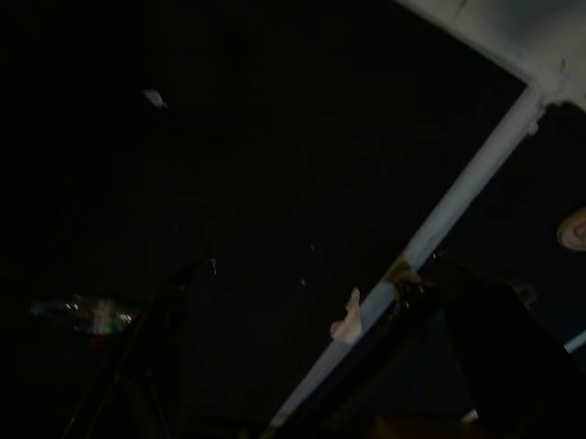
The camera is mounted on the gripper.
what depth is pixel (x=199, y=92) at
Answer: approx. 18.5 in
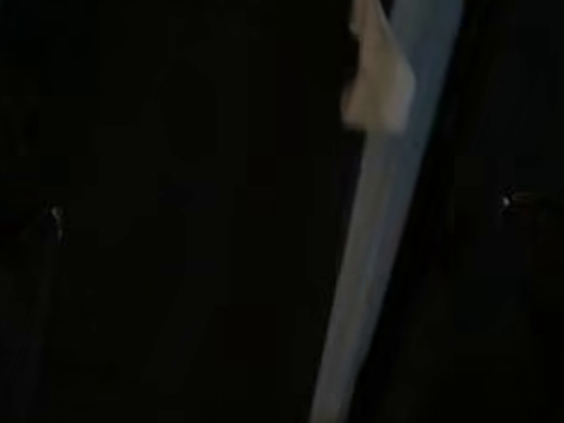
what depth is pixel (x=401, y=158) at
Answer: approx. 27.0 in
